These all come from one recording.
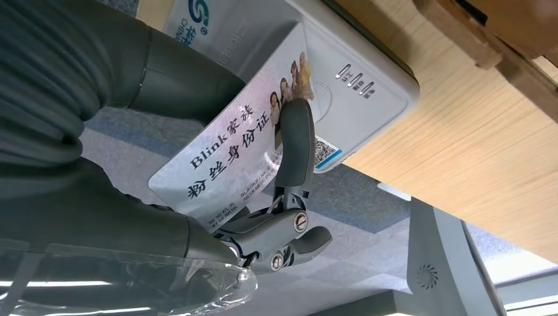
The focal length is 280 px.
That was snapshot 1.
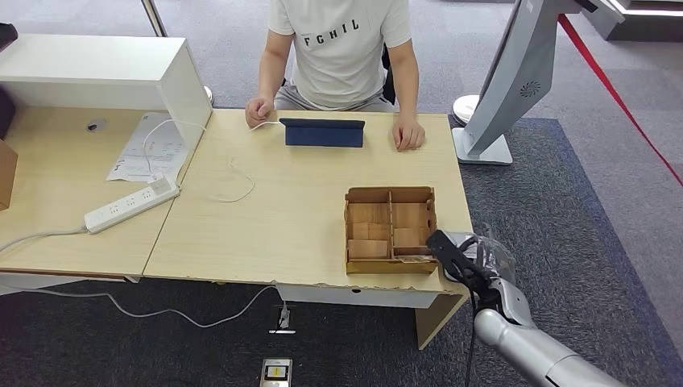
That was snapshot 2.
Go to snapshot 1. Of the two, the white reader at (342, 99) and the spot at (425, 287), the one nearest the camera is the white reader at (342, 99).
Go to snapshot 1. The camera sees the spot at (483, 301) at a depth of 41.4 inches.
